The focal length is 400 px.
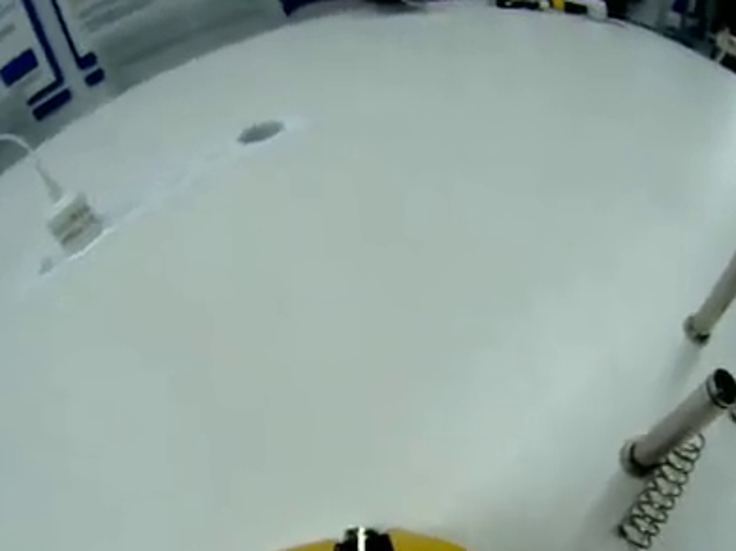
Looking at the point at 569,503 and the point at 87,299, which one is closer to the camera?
the point at 569,503

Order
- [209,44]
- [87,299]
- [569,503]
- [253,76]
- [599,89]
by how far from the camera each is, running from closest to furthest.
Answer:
[569,503]
[87,299]
[599,89]
[253,76]
[209,44]

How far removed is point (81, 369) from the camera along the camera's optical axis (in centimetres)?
17.0

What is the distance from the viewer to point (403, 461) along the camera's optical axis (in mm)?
128

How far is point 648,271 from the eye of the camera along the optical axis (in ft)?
0.594

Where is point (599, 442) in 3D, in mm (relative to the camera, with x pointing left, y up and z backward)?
(-89, -59, -123)

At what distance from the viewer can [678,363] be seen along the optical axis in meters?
0.141

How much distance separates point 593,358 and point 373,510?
0.110m

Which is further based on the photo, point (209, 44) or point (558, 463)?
point (209, 44)

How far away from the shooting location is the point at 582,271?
183 millimetres

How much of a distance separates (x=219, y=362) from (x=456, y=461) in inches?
4.26

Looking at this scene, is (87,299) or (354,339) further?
(87,299)

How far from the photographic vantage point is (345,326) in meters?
0.172

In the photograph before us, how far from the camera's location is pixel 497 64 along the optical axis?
1.409 ft

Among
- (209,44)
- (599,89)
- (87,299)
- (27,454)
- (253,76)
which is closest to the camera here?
(27,454)

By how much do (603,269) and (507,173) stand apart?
9.3 centimetres

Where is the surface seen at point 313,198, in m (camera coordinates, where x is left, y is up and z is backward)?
(0.033, 0.048, -0.243)

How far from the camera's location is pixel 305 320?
0.578 ft

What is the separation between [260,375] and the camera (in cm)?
15.8

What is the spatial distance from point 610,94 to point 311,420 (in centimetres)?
47.0

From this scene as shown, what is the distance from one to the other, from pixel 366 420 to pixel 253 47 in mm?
737

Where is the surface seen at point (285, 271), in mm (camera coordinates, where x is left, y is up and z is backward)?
(42, 2, -200)

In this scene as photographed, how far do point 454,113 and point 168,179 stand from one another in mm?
241
